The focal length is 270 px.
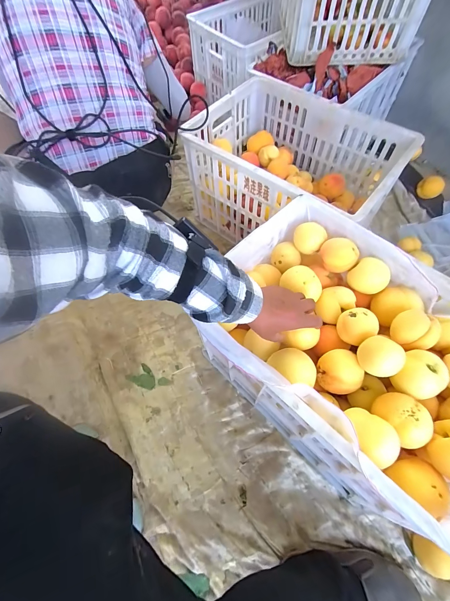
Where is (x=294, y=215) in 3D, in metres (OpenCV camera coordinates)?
(0.144, -0.176, 0.564)

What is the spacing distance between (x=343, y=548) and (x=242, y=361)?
1.485 feet

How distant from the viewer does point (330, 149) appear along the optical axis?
0.803 metres

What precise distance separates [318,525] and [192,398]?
36.3cm

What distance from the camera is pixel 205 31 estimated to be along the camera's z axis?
39.95 inches

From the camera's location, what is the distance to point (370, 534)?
0.531m

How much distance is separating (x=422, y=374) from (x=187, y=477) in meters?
0.510

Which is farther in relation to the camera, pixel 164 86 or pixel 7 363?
pixel 164 86

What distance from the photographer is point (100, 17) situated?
53.7 centimetres

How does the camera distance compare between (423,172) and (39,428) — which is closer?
(39,428)

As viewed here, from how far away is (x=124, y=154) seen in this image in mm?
638

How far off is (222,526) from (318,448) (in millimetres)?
274

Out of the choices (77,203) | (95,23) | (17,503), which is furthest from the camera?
(95,23)

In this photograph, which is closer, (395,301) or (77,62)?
(395,301)

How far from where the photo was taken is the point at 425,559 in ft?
1.608

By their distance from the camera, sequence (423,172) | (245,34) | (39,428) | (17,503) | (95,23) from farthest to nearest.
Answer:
(245,34), (423,172), (95,23), (39,428), (17,503)

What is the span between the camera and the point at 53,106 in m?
0.546

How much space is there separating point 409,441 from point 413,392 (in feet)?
0.234

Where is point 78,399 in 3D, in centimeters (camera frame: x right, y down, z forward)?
(-36.4, 24.7, 67.5)

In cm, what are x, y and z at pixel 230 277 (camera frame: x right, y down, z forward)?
(0.7, -2.9, 34.3)

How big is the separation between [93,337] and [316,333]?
0.590 metres

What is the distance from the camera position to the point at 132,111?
24.32 inches

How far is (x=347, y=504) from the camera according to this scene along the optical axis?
560 mm
